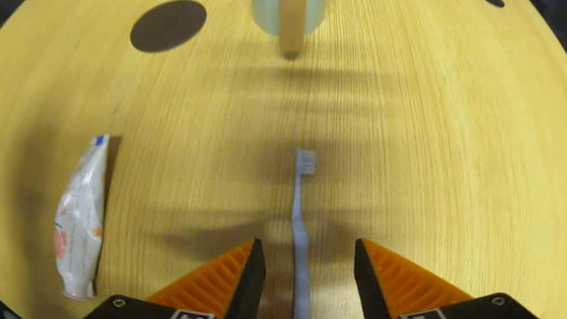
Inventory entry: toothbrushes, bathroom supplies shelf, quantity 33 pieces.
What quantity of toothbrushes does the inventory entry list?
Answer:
The entry lists 33 pieces.
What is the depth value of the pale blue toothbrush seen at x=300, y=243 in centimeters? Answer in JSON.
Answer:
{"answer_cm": 18.0}
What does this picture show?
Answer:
A gripper with orange and black fingers is above a light wooden table, where a toothbrush and a white tube are lying.
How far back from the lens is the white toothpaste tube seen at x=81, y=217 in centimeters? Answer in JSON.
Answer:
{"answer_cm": 16.6}
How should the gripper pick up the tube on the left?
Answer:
Grip it gently around the middle so that its contents aren't squeezed out.
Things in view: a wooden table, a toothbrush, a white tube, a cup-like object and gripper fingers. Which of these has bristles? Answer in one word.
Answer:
Toothbrush
